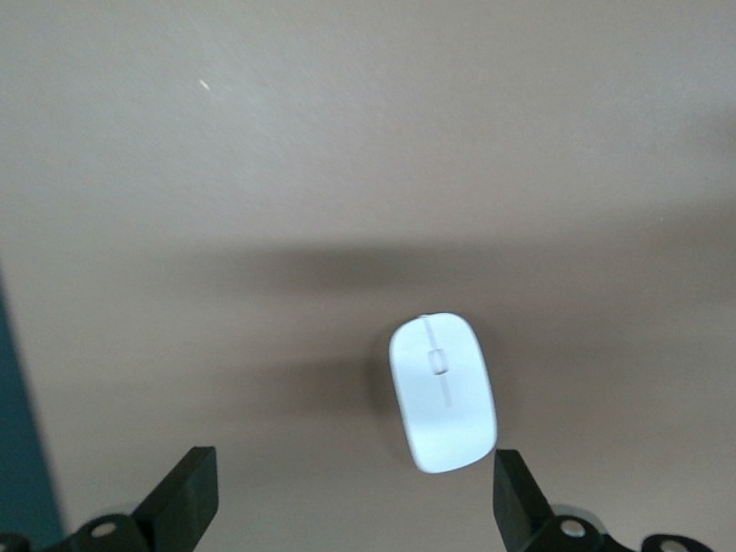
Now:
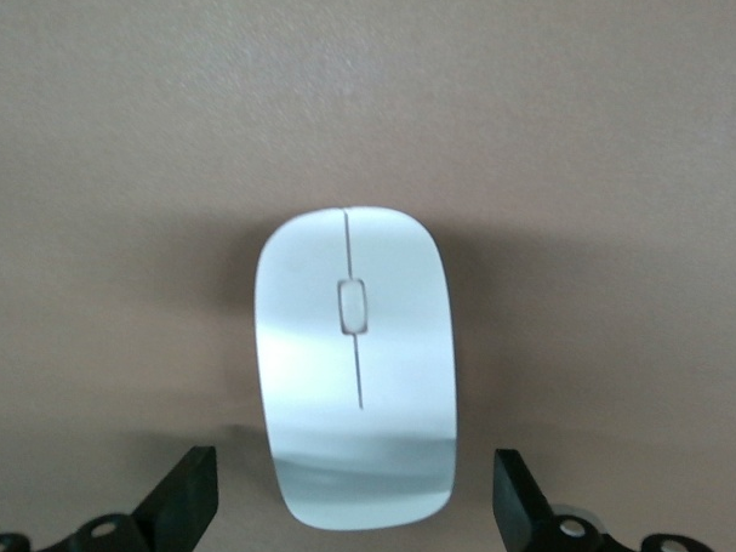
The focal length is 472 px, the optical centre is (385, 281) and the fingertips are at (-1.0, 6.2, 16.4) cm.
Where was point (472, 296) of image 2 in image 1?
[491, 346]
